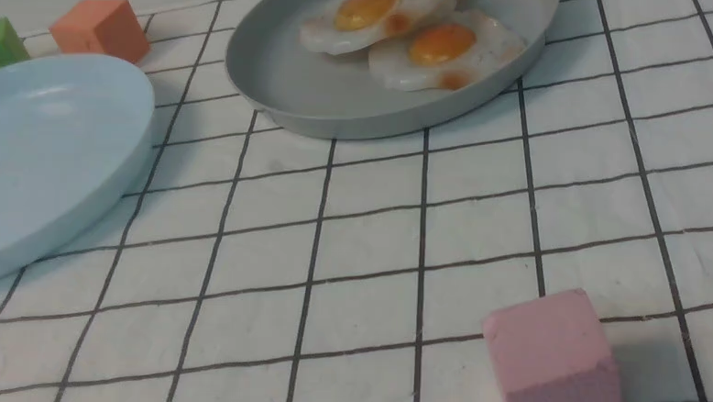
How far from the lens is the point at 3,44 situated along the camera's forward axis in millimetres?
537

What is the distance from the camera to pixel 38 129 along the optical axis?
1.652ft

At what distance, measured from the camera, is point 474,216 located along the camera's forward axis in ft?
1.16

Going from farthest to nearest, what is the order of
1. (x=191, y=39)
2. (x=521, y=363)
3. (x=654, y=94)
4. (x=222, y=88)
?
1. (x=191, y=39)
2. (x=222, y=88)
3. (x=654, y=94)
4. (x=521, y=363)

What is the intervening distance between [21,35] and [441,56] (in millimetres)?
333

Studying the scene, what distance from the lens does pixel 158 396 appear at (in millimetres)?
323

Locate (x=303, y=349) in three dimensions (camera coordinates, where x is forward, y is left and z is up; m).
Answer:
(0.322, 0.020, -0.057)

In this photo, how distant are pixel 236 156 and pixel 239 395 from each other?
6.15 inches

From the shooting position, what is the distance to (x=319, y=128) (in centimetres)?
41.8

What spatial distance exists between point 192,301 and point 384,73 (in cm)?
16.5

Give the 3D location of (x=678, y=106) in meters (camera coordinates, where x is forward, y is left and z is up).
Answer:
(0.373, -0.147, 0.043)

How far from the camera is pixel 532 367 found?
242mm

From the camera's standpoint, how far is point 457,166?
383 millimetres

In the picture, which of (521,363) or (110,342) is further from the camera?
(110,342)

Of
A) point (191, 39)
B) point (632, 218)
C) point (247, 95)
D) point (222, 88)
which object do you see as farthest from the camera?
point (191, 39)

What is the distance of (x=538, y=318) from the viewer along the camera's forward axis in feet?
0.84

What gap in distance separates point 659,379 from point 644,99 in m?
0.16

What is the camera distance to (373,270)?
1.134 ft

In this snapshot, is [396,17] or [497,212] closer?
[497,212]

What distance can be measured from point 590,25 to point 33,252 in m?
0.30

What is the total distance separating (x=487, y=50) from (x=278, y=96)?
11.6cm

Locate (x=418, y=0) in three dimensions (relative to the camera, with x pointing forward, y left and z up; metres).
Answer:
(0.464, -0.034, 0.109)

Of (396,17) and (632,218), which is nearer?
(632,218)
